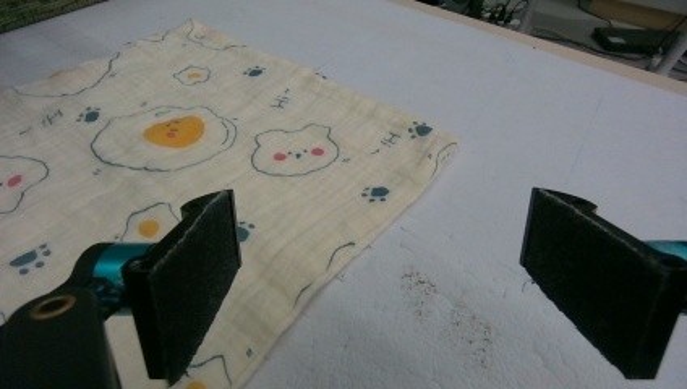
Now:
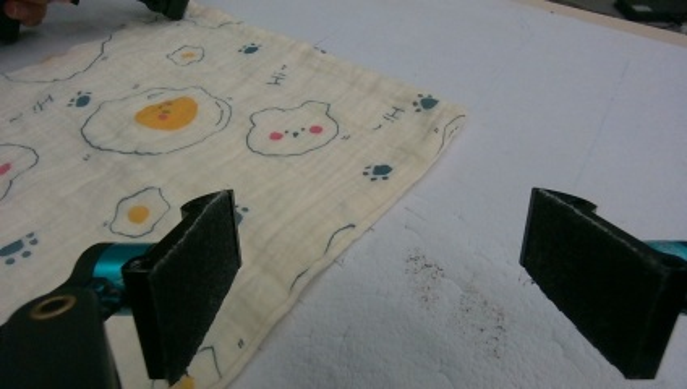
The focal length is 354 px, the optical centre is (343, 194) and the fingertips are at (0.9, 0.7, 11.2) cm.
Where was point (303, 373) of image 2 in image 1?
[307, 381]
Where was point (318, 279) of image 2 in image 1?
[320, 293]
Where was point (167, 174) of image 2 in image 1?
[176, 190]
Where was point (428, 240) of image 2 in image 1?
[422, 258]
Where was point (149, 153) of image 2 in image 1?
[159, 169]
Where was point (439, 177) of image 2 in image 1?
[432, 200]
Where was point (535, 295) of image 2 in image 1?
[518, 311]
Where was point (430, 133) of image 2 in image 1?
[424, 159]
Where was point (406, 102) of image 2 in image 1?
[402, 129]
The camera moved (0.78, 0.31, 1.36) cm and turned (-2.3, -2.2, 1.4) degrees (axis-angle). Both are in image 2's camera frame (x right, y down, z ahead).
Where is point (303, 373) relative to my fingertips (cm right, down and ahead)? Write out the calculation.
Match in image 1: (307, 381)
Lens distortion: small
Corrected for the turn = (307, 381) rotated by (2.3, 2.2, -1.4) degrees = (326, 363)
Parallax in x = 326 - 303 = 23 px
Pixels from centre = 326 - 343 = -17 px
Depth = (focal length * move right - pixels from centre * move ahead) / parallax = (354 * 0.78 - (-17) * 1.36) / 23 = (276.12 - (-23.12)) / 23 = 299.24 / 23 = 13.0 cm
Right of the camera = (x - centre x) * depth / focal length = (303 - 343) * 13.0 / 354 = -1.5 cm
Down from the camera = (y - centre y) * depth / focal length = (373 - 194) * 13.0 / 354 = 6.6 cm
Offset = (right, down, depth) - fingertips = (-1.5, 6.6, 13.0) - (0.9, 0.7, 11.2) = (-2.4, 5.9, 1.8) cm
Between the fingers? no
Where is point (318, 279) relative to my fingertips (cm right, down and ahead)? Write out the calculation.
Match in image 1: (320, 293)
Lens distortion: small
Corrected for the turn = (320, 293) rotated by (2.3, 2.2, -1.4) degrees = (336, 278)
Parallax in x = 336 - 318 = 18 px
Pixels from centre = 336 - 343 = -7 px
Depth = (focal length * move right - pixels from centre * move ahead) / parallax = (354 * 0.78 - (-7) * 1.36) / 18 = (276.12 - (-9.52)) / 18 = 285.64 / 18 = 15.9 cm
Right of the camera = (x - centre x) * depth / focal length = (318 - 343) * 15.9 / 354 = -1.1 cm
Down from the camera = (y - centre y) * depth / focal length = (279 - 194) * 15.9 / 354 = 3.8 cm
Offset = (right, down, depth) - fingertips = (-1.1, 3.8, 15.9) - (0.9, 0.7, 11.2) = (-2.0, 3.1, 4.7) cm
Between the fingers? no
